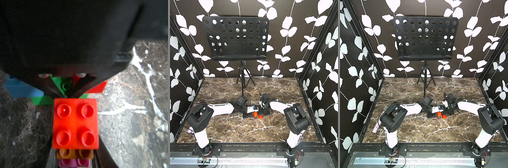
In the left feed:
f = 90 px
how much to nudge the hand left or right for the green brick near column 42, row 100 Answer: 34 millimetres left
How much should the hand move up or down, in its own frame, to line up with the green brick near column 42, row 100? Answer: 22 millimetres up
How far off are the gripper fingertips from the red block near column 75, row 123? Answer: 39 millimetres
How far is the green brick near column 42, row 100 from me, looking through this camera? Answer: 108 millimetres
